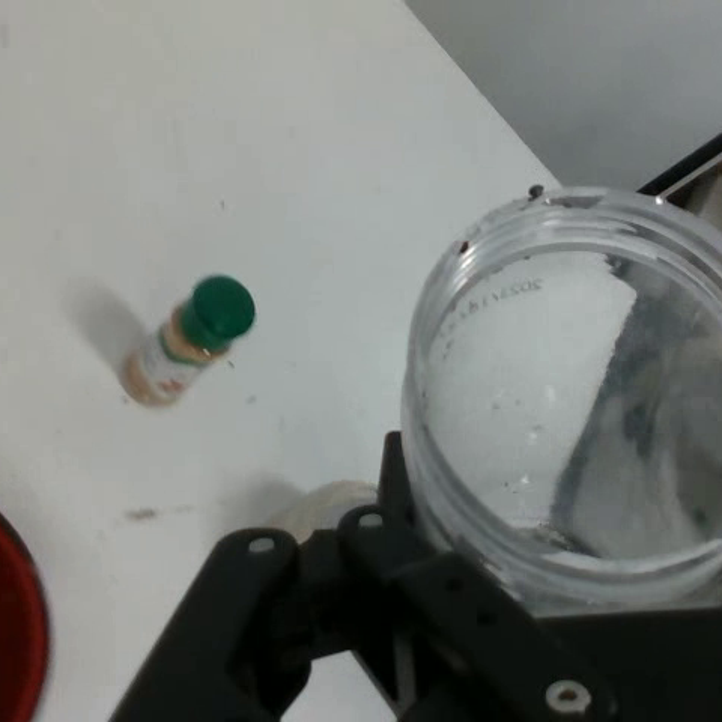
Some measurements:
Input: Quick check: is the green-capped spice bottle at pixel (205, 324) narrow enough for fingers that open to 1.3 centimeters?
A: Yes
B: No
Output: B: No
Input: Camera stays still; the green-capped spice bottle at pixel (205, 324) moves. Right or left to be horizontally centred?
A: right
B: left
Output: A: right
